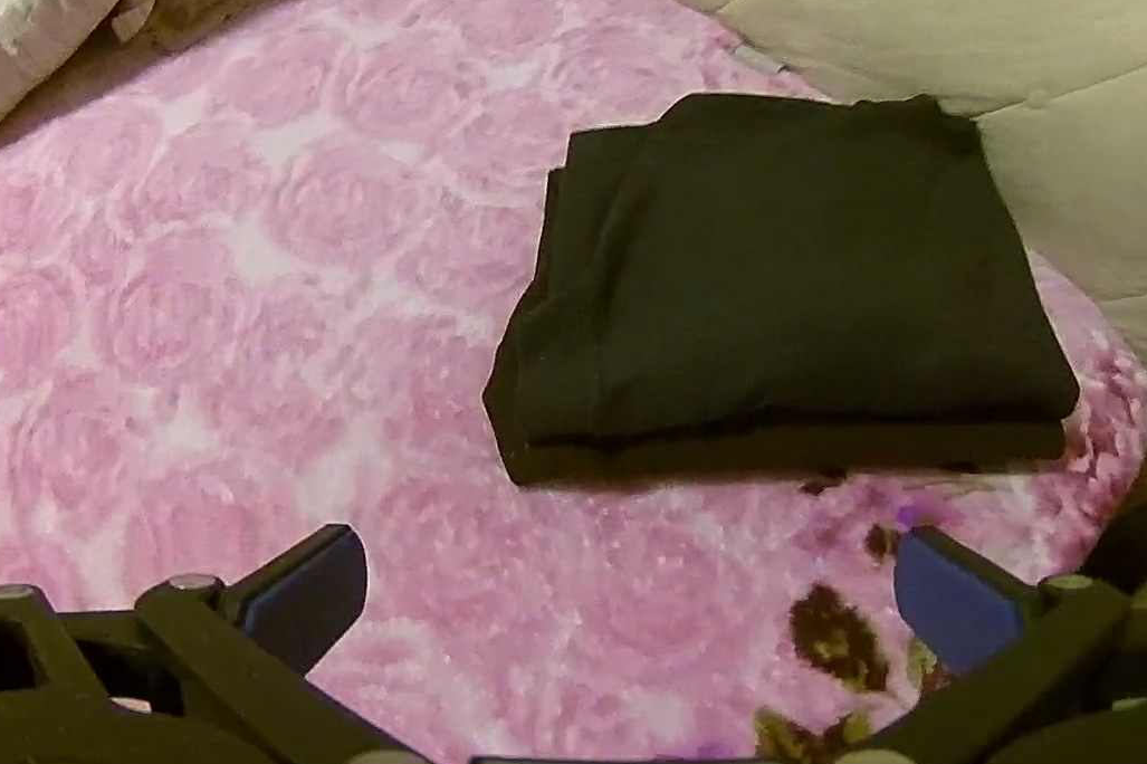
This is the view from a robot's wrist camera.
Q1. Is the black garment at 777,290 slimmer than 0.5 m? Answer yes or no.
A1. yes

Q2. which way should the black garment at 777,290 move sideways to be horizontally centered in the image? one word please.
A2. left

